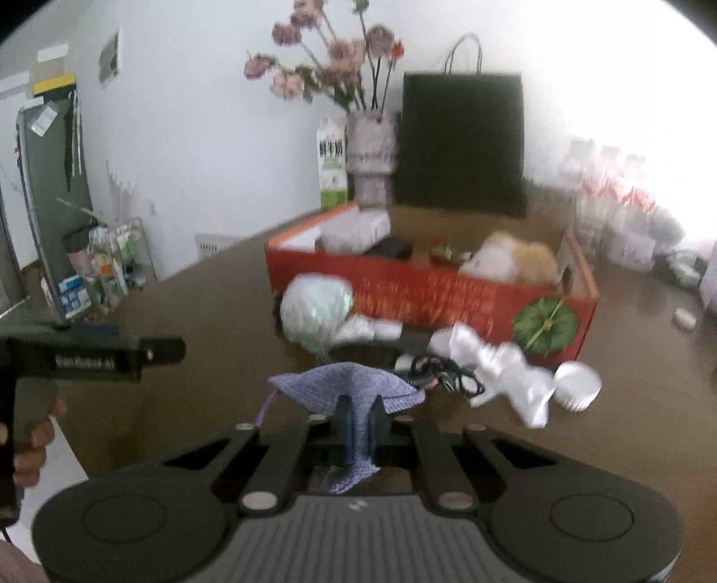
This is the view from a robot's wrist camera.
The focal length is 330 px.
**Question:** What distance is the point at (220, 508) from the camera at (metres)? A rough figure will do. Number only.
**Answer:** 0.05

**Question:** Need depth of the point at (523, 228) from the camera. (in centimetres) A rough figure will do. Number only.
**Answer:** 42

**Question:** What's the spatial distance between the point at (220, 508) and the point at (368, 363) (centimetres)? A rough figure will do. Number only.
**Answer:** 23

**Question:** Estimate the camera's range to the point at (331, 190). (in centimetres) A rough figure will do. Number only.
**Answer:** 78

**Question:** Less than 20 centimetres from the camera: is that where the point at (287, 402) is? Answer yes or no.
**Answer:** No.

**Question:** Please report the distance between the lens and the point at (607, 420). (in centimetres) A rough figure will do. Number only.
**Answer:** 21

